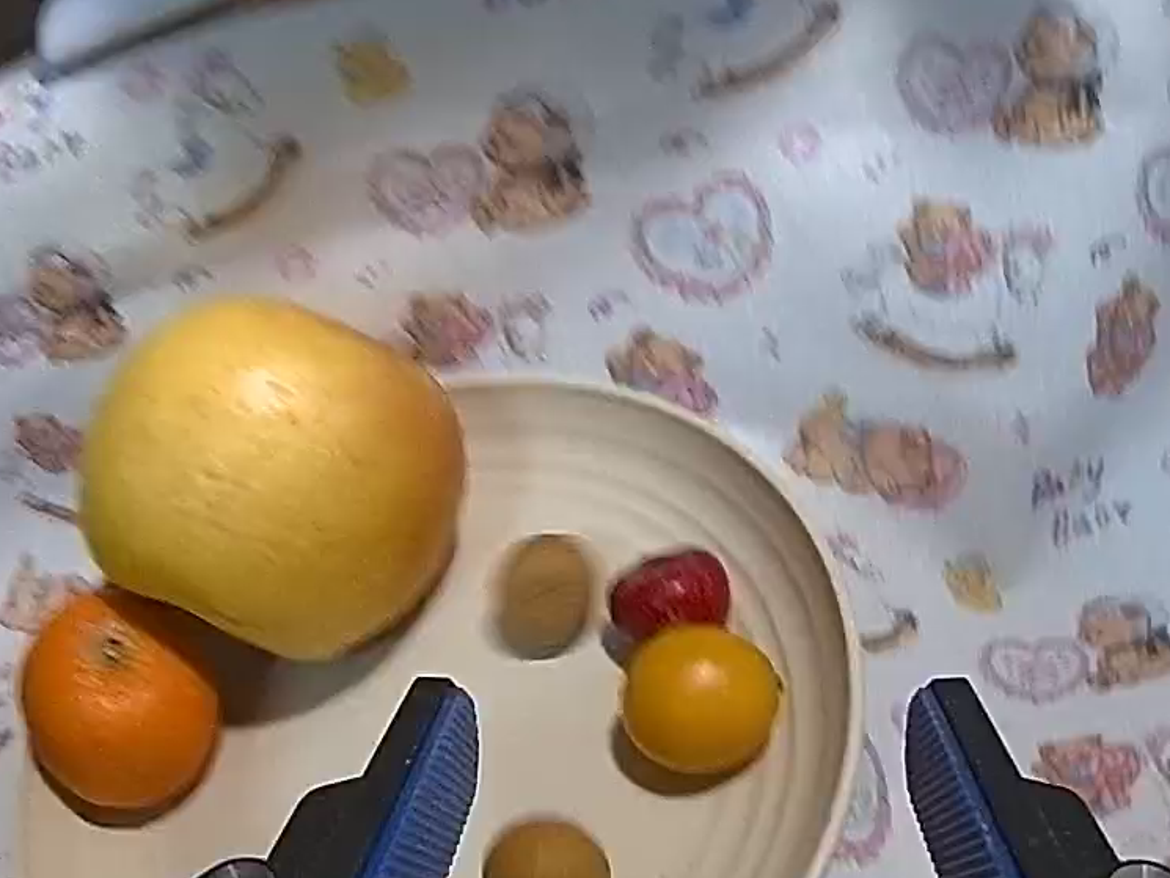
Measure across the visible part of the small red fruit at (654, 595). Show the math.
True size ≈ 2.6 cm
Edge pixels: (608, 605), (728, 581)
Size in pixels = √((728 − 608)² + (605 − 581)²) = 122 px
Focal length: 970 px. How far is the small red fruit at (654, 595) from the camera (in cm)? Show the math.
Depth = focal length × true size / size in pixels = 970 × 2.6 / 122 = 20.7 cm
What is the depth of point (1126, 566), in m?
0.251
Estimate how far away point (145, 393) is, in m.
0.171
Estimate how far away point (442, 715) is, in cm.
10.9
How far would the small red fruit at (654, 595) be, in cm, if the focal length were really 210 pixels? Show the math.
Depth = focal length × true size / size in pixels = 210 × 2.6 / 122 = 4.5 cm
